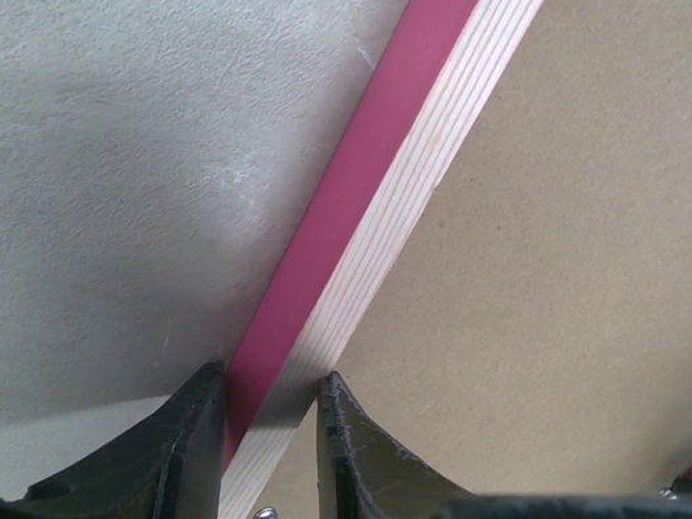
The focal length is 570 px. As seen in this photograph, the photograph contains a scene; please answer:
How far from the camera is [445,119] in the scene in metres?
0.121

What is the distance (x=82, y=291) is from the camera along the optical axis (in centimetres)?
11.7

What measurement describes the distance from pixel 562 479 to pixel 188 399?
0.245 metres

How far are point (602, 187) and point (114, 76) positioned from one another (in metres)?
0.149

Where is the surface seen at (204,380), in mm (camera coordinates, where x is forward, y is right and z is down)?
(126, -32, 27)

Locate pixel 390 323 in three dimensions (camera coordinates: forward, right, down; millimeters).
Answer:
(170, 13, 19)

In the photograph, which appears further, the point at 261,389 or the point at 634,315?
the point at 634,315

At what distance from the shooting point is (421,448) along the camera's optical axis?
214 millimetres

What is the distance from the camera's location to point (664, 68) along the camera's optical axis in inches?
6.74

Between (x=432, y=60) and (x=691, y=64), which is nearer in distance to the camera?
(x=432, y=60)

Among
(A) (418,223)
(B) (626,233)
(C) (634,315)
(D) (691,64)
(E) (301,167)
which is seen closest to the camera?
(E) (301,167)

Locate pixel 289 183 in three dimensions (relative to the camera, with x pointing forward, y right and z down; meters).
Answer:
(0.128, -0.013, -0.017)

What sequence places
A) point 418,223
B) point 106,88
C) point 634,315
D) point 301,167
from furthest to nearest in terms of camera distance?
1. point 634,315
2. point 418,223
3. point 301,167
4. point 106,88

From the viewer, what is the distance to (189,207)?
0.119 metres

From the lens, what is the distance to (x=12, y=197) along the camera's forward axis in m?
0.101

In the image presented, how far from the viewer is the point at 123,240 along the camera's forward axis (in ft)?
0.379

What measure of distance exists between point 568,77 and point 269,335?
10.3 centimetres

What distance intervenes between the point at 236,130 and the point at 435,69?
0.042 metres

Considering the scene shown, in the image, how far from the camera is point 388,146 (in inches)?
4.74

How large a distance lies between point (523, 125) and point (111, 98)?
4.14 inches

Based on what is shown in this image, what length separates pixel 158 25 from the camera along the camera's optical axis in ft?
0.325

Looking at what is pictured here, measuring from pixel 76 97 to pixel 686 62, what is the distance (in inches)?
6.58

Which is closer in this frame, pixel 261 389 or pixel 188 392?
pixel 188 392
